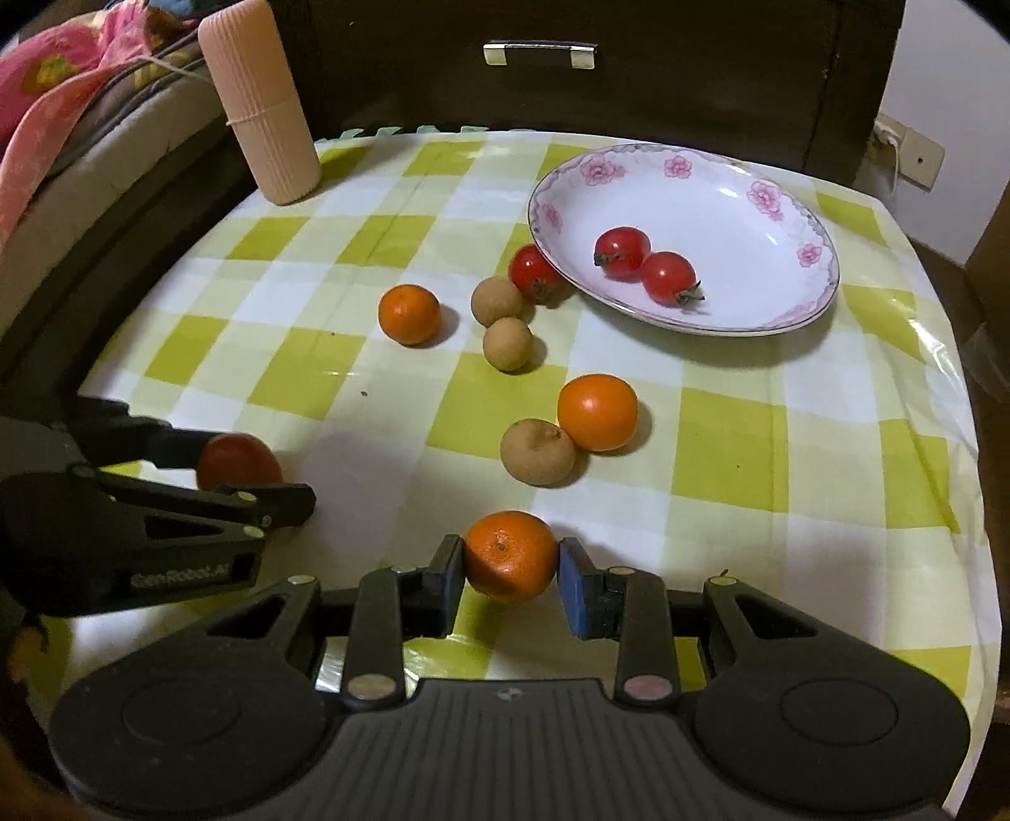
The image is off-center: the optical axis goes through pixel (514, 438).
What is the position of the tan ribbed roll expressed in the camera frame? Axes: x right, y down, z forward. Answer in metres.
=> (-0.178, -0.237, 0.283)
